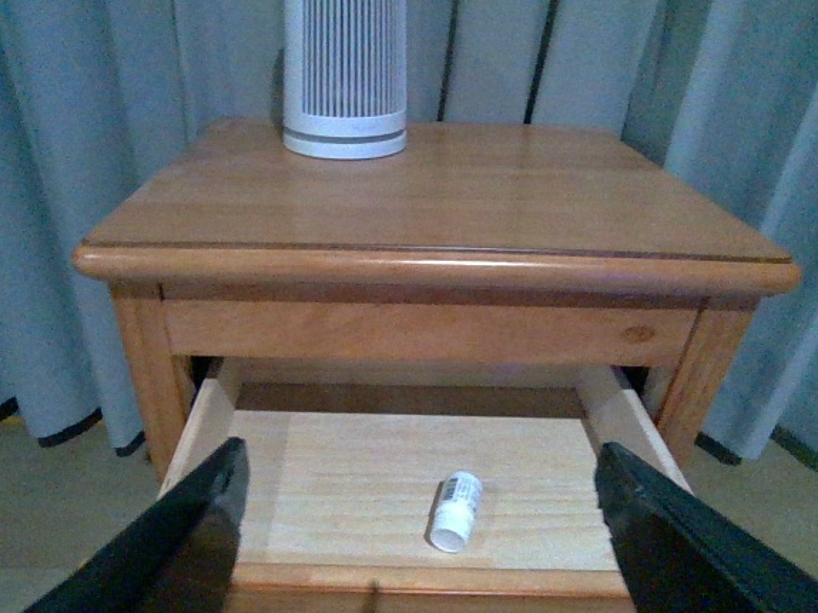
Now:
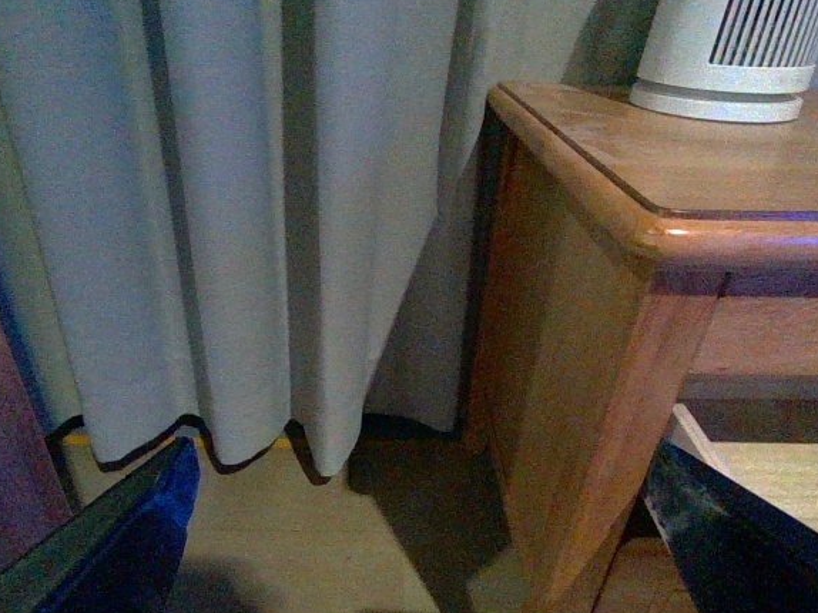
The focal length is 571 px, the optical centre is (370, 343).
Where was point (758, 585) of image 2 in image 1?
on the gripper
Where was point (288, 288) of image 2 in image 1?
hidden
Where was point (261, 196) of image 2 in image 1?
hidden
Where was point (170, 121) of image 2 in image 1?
hidden
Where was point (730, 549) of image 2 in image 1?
on the gripper
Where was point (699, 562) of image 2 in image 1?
on the gripper
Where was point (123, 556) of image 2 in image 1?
on the gripper
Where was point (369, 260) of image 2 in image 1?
hidden
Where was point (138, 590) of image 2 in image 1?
on the gripper
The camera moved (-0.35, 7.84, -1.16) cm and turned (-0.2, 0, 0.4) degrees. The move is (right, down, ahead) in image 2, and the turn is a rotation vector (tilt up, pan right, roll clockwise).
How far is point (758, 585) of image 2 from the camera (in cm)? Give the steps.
Same point in image 1: it moves with the camera, so can't triangulate
Estimated depth ≈ 7.6 cm
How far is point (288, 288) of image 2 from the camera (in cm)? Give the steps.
Same point in image 1: hidden, so can't triangulate
Estimated depth ≈ 68.9 cm
